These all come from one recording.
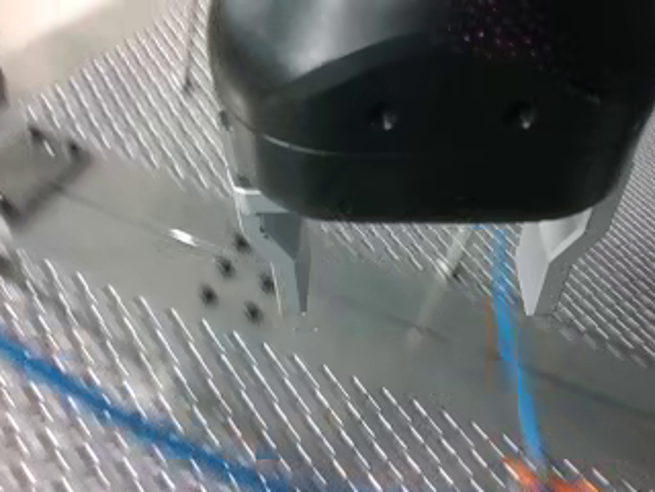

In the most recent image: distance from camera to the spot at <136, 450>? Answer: 32.0 centimeters
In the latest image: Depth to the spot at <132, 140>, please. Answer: 52.0 centimeters
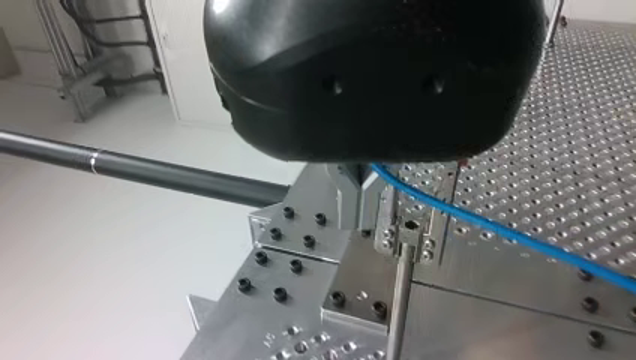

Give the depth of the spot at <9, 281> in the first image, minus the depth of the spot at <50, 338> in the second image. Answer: -75.6 centimeters
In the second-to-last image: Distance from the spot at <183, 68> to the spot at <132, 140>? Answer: 12.0 centimeters
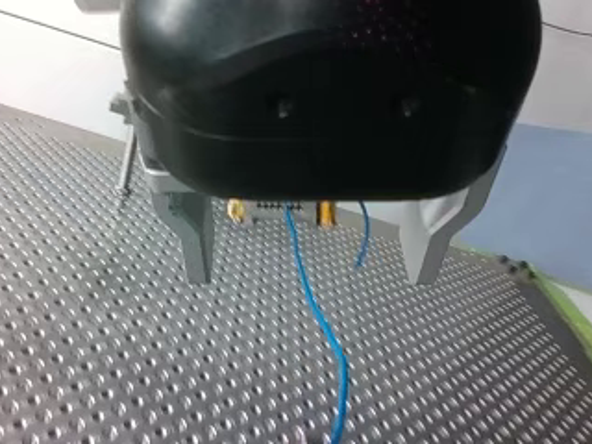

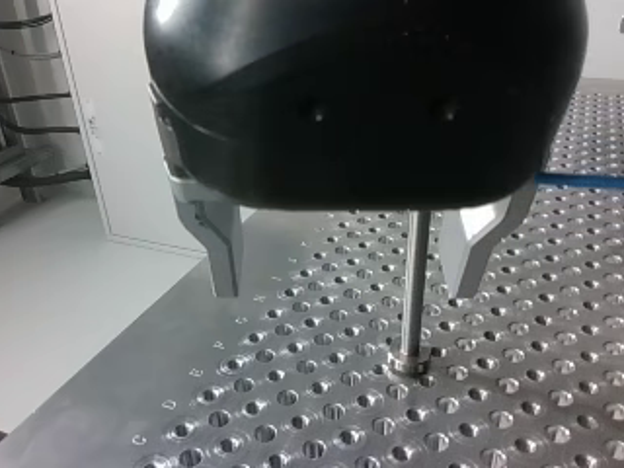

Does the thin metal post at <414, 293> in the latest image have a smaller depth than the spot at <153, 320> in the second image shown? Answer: yes
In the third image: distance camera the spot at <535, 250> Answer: 104.2 centimeters
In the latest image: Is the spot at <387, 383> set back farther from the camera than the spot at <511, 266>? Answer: no
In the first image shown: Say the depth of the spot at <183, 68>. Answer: 60.6 centimeters
